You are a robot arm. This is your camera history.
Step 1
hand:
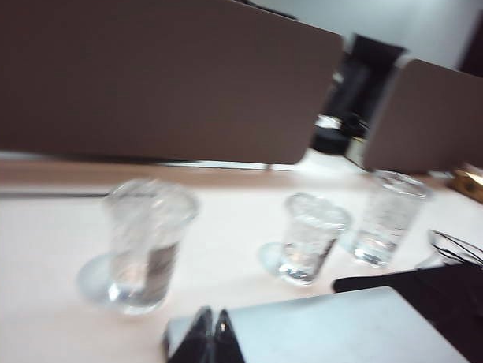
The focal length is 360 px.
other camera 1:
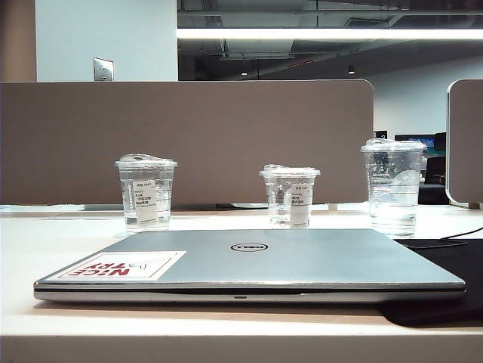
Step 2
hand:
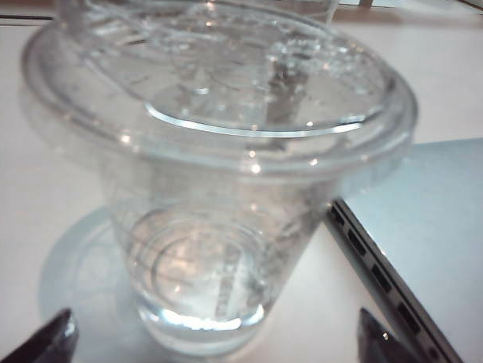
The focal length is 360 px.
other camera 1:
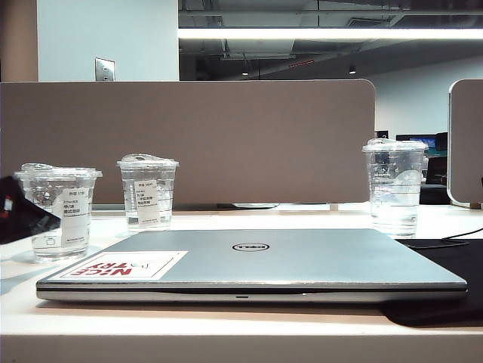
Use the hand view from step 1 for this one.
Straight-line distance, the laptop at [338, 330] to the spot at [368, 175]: 74.9 centimeters.
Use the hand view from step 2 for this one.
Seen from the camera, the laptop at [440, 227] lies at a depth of 18.8 centimeters.
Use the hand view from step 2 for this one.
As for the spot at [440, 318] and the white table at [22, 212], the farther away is the white table at [22, 212].
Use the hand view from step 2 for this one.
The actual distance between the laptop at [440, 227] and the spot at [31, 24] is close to 43.1 centimeters.
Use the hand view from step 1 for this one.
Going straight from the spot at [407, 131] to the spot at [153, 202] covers 88.7 centimeters.
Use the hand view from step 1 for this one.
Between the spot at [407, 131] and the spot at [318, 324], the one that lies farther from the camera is the spot at [407, 131].
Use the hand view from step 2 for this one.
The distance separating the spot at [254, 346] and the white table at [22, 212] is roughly 13.5 centimeters.
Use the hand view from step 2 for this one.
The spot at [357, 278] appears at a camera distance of 18.1 centimeters.
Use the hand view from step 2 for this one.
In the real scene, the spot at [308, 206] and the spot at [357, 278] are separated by 5.2 centimeters, point to point.
